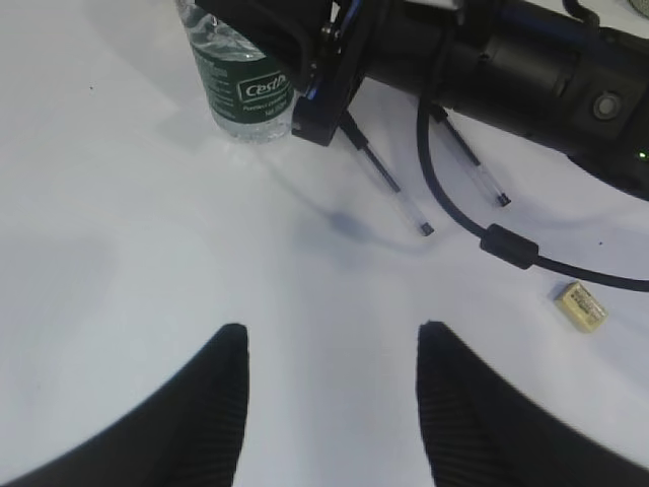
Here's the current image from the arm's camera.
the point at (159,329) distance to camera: 321 mm
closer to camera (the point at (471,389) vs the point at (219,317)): The point at (471,389)
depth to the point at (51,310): 313 mm
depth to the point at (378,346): 342 mm
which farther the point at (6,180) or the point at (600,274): The point at (600,274)
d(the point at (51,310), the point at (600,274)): 388 mm
